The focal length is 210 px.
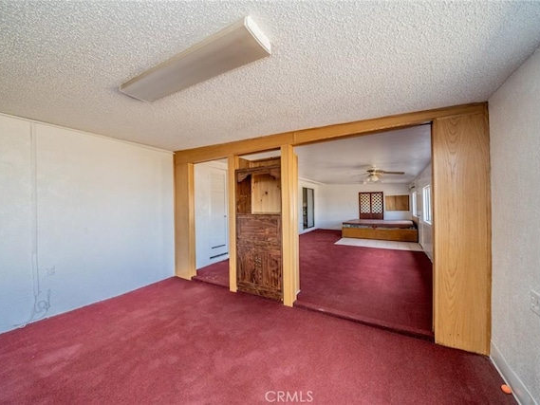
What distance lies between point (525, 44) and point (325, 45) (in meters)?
1.10

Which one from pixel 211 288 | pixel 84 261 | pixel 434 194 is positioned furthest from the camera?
pixel 211 288

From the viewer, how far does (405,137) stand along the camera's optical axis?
3.22 metres

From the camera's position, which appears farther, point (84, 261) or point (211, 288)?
point (211, 288)

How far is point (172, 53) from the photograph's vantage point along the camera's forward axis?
1.28m

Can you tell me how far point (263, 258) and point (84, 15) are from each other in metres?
2.73

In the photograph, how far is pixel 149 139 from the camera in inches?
119

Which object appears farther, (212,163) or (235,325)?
(212,163)

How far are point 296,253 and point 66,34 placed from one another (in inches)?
112

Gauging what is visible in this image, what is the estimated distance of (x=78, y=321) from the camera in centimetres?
230

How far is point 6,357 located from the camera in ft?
5.69

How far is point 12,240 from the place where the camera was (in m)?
2.11

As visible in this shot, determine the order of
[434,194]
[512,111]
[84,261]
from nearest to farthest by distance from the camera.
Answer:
1. [512,111]
2. [434,194]
3. [84,261]

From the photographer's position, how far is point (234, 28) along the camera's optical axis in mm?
1059

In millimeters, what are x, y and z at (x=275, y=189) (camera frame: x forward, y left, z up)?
(3395, -72, 211)

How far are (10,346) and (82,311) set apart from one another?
64cm

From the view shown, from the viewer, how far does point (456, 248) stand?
6.67 feet

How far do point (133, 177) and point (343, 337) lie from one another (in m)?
3.48

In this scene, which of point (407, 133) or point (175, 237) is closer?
point (407, 133)

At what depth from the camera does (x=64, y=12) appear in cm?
96

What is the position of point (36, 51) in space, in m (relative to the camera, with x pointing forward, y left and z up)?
(1.20, 1.38, 0.89)

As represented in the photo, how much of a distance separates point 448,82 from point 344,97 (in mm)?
714

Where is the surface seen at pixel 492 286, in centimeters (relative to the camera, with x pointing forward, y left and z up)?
(189, -187, -71)
